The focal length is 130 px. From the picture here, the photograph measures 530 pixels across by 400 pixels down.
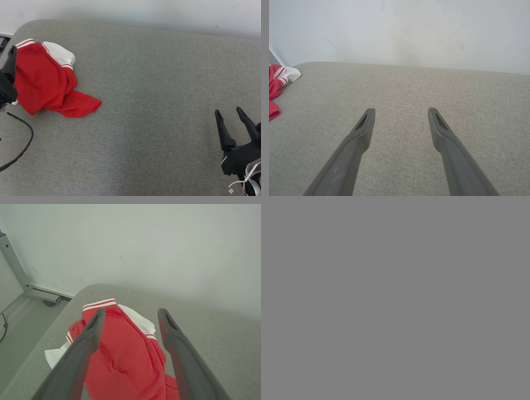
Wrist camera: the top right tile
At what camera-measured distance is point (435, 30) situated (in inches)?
16.42

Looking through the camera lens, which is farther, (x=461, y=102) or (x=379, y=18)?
(x=379, y=18)

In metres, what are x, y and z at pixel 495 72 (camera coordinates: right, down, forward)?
(0.219, -0.058, 0.292)

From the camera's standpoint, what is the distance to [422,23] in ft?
1.370

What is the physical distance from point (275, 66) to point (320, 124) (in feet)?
1.047

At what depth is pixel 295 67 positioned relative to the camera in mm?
499

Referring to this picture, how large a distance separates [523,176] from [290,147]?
11.87 inches

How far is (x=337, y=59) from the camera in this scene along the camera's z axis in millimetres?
671

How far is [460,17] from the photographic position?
14.51 inches

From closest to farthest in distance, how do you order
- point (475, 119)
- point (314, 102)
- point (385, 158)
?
1. point (385, 158)
2. point (475, 119)
3. point (314, 102)

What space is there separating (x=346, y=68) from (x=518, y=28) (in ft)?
1.608

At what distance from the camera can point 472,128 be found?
6.95 inches

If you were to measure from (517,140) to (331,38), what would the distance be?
0.702m

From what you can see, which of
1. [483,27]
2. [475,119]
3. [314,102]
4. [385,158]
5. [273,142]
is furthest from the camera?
[483,27]

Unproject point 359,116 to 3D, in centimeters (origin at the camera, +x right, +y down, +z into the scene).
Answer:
(-6.6, 3.0, 22.3)

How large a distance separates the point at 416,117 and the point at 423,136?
3.3 centimetres

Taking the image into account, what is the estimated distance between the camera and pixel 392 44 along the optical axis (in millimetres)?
505

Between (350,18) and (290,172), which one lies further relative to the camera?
(350,18)

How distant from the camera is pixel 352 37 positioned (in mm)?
553

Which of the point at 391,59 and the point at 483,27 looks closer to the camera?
the point at 483,27

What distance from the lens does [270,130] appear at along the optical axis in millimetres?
238

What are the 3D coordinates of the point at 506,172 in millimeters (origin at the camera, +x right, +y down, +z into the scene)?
(114, 79, 133)

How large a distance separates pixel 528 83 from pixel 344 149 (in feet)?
1.088
